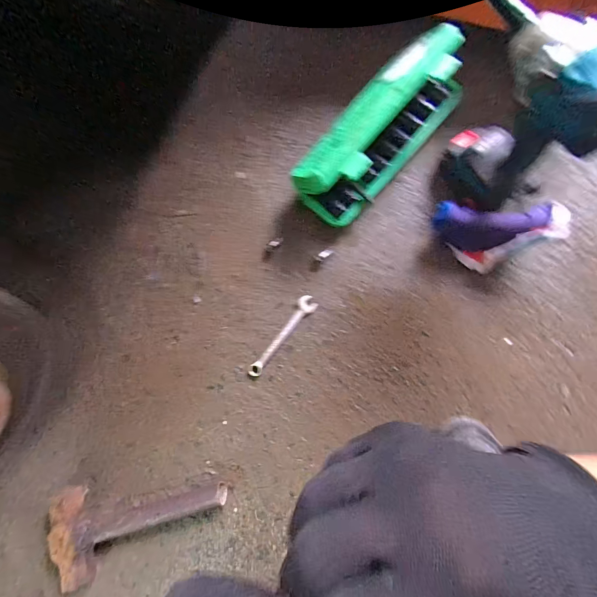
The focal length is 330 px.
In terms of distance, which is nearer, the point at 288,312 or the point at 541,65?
the point at 541,65

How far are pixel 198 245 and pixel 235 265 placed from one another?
0.250 ft

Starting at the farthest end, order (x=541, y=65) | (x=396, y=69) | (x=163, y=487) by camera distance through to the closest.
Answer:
(x=163, y=487), (x=396, y=69), (x=541, y=65)

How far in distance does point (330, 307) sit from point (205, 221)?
256mm

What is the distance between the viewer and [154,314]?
1.783 feet

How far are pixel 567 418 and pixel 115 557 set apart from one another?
27.64 inches

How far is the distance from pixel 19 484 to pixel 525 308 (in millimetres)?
838

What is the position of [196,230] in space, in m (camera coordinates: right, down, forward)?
(-0.174, -0.116, 0.555)

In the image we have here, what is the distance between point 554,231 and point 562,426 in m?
0.268

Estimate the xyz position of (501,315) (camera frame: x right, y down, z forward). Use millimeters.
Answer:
(298, 24, 484)

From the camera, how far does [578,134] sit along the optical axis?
1.037 feet

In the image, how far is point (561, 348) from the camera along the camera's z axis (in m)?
0.469

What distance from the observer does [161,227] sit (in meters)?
0.557

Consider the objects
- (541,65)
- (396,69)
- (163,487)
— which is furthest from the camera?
(163,487)

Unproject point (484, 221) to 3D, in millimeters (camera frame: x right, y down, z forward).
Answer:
(259, -107, 457)

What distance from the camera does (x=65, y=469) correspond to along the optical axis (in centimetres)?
52.9

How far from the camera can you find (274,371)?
1.667 feet

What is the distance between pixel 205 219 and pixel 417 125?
36.6 centimetres

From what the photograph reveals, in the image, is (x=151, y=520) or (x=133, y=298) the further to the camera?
(x=133, y=298)

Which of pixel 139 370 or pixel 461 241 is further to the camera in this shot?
pixel 139 370

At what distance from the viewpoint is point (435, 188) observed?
0.508 meters

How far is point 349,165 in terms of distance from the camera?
1.391ft

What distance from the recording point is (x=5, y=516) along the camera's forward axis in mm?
530
